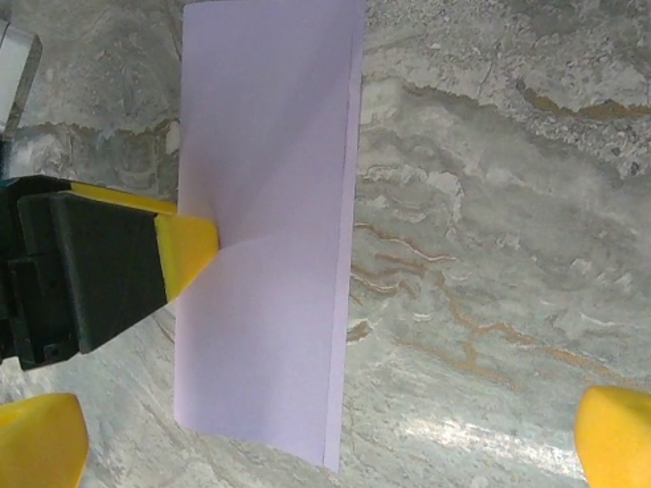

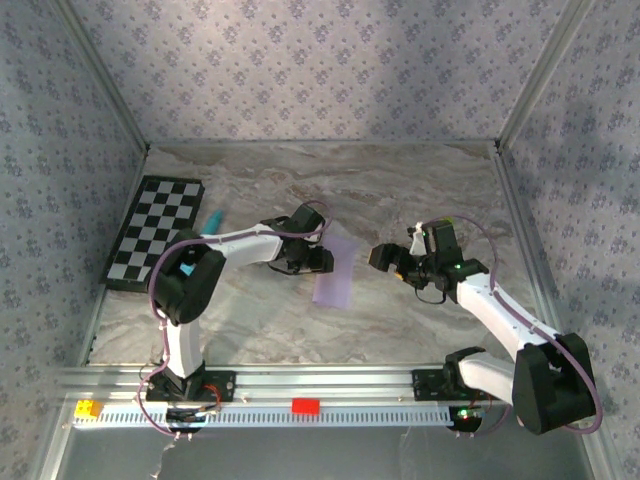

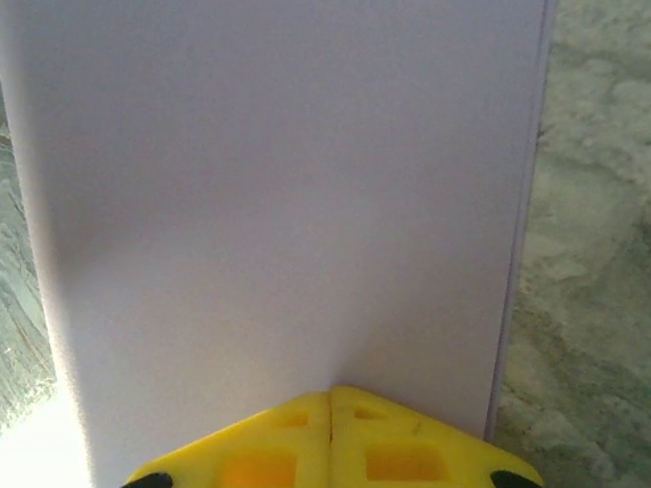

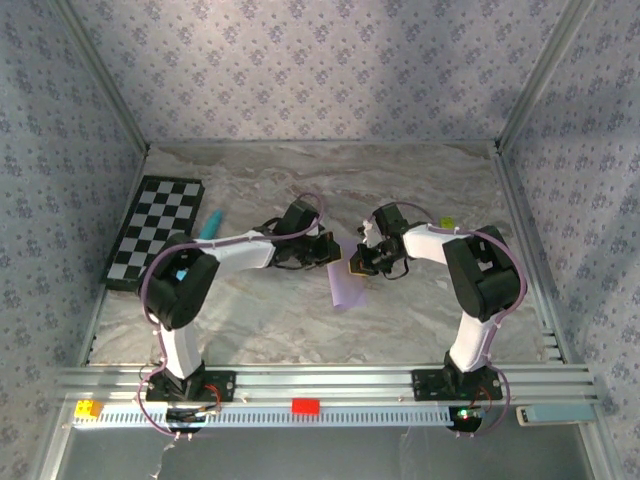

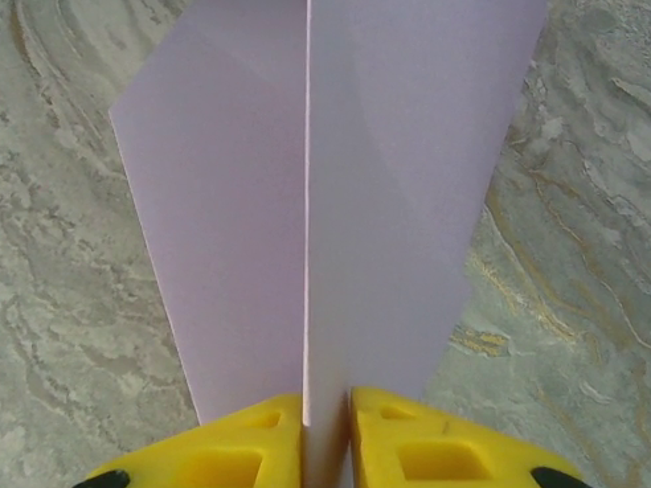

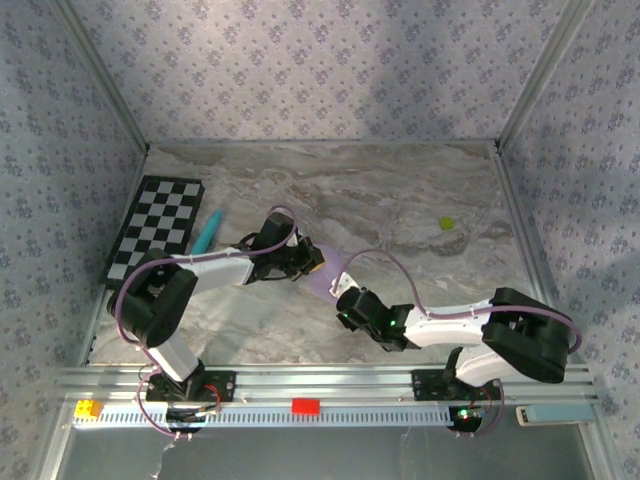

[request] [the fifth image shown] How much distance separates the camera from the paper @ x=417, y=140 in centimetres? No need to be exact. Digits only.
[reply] 14
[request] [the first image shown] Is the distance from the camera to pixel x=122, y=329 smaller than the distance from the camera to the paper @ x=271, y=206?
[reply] Yes
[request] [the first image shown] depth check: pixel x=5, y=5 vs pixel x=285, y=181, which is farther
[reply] pixel x=5, y=5
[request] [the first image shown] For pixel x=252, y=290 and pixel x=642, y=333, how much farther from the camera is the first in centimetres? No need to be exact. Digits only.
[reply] 11
